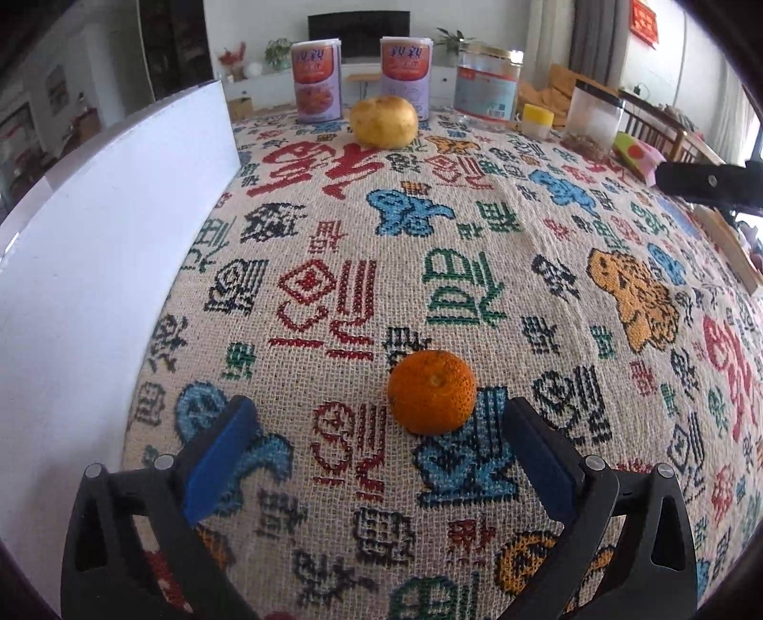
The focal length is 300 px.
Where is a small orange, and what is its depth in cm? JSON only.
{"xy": [433, 386], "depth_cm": 9.3}
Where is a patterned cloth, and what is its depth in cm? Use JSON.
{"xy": [581, 291], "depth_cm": 14.7}
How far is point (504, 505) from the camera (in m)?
0.085
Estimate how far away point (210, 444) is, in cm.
7.1
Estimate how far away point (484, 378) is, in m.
0.117
